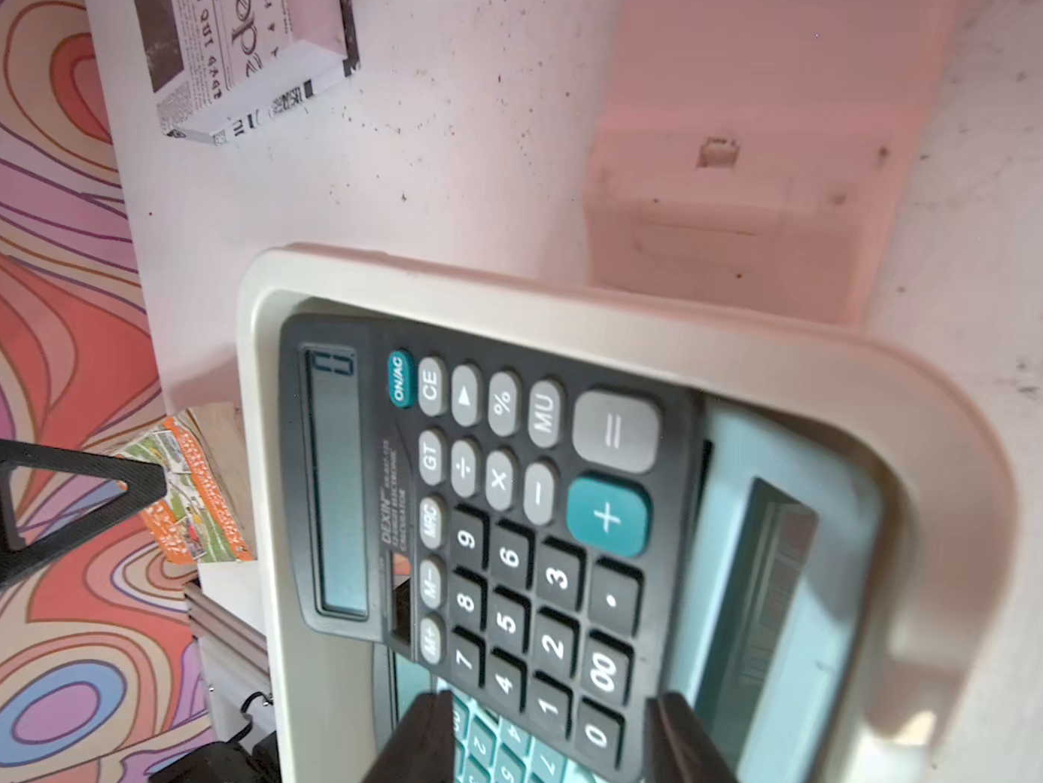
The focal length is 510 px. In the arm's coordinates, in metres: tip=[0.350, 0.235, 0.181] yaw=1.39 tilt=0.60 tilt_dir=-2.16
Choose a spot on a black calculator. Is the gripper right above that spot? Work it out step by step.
Black calculator: pixel (489, 471)
Going straight down, the gripper lands at: (656, 604)
Gap right in the image ≈ -0.053 m
Gap up in the image ≈ 0.026 m
Image right, in the arm's axes = (cos(yaw), sin(yaw)) = (cos(1.39), sin(1.39)) = (0.180, 0.984)
Image up, in the arm's axes = (-sin(yaw), cos(yaw)) = (-0.984, 0.180)
Move = gap right * image right + gap up * image up = -0.053 * (0.180, 0.984) + 0.026 * (-0.984, 0.180) = (-0.035, -0.047) m
Target = tip + move = (0.350, 0.235) + (-0.035, -0.047) = (0.315, 0.188) m
Length of the move = sqrt((-0.035)^2 + (-0.047)^2) = 0.059 m
Lined up (within 0.02 m)? 0.059 >= 0.02, so no
